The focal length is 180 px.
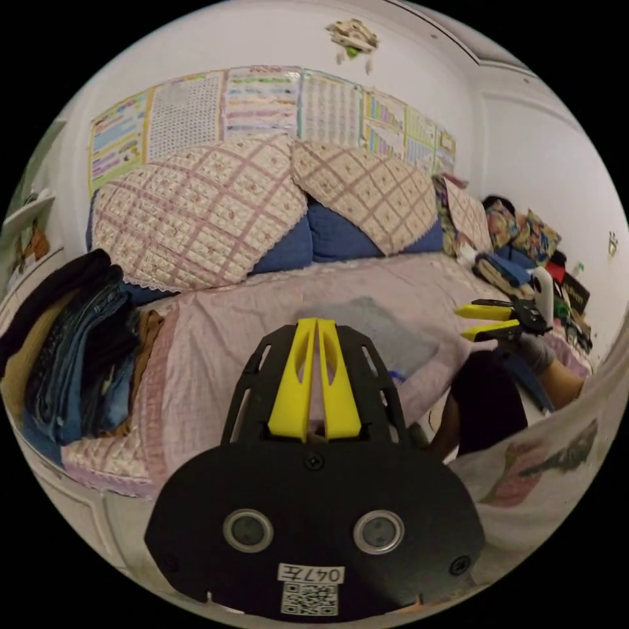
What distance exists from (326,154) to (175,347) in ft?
3.811

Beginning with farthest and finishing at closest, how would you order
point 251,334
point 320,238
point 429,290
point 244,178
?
point 320,238, point 429,290, point 244,178, point 251,334

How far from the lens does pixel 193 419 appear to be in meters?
0.332

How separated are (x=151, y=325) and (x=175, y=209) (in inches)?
19.80

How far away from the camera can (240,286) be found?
0.775 metres

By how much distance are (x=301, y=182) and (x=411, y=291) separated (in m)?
0.783

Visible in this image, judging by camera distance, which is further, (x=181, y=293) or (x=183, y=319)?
(x=181, y=293)

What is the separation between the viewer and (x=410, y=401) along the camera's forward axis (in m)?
0.434

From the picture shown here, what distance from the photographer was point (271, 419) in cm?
6.4

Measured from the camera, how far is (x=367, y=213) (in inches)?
36.51

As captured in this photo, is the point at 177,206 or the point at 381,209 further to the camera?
the point at 381,209

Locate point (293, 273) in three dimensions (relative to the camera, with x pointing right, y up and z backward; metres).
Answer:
(-0.114, 0.228, -0.893)

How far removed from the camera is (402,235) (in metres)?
1.040

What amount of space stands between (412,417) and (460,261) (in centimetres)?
144.5

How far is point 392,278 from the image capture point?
0.895 m

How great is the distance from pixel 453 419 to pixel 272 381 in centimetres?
81.7

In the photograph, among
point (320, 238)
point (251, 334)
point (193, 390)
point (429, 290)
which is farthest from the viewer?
point (320, 238)

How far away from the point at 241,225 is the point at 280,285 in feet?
1.063

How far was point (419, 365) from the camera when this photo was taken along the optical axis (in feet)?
1.591

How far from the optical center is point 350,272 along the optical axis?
92.3 cm

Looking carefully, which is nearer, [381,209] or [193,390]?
[193,390]

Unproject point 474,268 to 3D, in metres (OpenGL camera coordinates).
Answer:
(1.242, 0.396, -1.096)

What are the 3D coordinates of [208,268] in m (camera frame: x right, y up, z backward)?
(-0.470, 0.221, -0.700)
